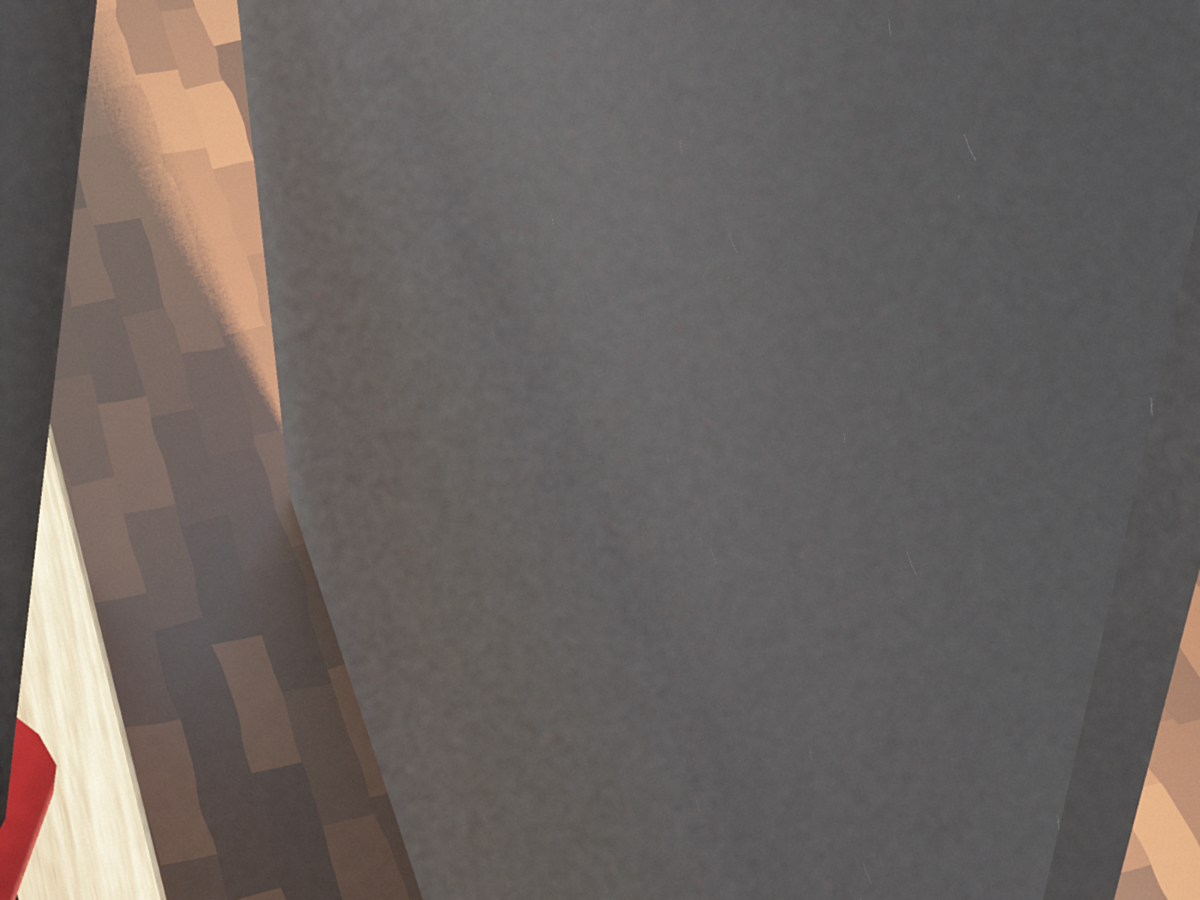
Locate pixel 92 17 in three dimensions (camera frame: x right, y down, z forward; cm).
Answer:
(-9.2, -7.9, 46.3)

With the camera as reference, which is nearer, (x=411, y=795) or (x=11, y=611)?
(x=11, y=611)

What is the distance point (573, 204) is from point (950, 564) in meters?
0.33

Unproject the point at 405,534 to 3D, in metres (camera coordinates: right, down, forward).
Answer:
(-0.111, 0.048, 1.457)

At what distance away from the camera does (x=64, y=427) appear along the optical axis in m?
2.06

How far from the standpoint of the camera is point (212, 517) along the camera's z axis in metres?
1.99

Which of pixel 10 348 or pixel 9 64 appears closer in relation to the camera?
pixel 9 64

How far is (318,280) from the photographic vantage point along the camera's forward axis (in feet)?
5.20

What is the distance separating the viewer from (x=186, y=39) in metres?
2.44

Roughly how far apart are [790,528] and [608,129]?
172 millimetres

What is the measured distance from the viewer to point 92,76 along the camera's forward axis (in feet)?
7.86

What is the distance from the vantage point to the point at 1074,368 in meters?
0.52

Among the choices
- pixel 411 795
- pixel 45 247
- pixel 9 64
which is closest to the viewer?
pixel 9 64

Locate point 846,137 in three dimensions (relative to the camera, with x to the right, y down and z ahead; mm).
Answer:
(60, -76, 622)

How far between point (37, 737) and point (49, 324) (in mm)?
187

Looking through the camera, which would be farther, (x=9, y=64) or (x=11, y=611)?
(x=11, y=611)

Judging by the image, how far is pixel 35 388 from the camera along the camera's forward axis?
0.52 metres

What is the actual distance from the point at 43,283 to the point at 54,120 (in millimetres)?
42

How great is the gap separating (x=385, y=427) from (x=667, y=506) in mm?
597

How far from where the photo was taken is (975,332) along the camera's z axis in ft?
1.86

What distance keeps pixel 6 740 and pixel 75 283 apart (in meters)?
1.62

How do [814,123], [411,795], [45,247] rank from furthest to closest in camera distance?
1. [411,795]
2. [814,123]
3. [45,247]

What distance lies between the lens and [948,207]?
568 mm
